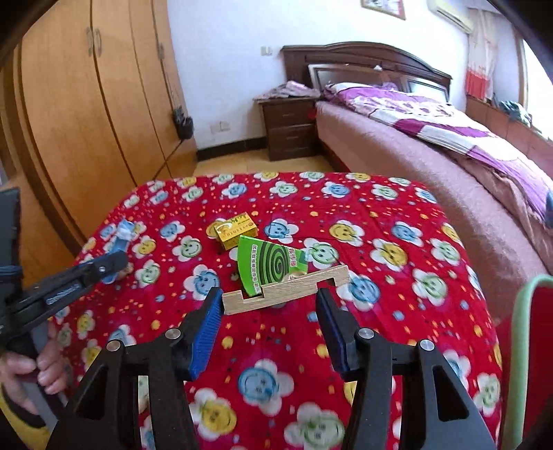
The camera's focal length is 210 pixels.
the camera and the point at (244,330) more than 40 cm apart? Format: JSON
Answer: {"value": false}
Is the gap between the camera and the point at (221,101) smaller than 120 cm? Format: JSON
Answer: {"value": false}
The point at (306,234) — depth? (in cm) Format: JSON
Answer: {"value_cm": 23.0}
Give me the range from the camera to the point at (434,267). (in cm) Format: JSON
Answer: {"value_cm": 16.9}
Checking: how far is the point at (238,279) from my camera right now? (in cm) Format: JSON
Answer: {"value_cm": 20.0}
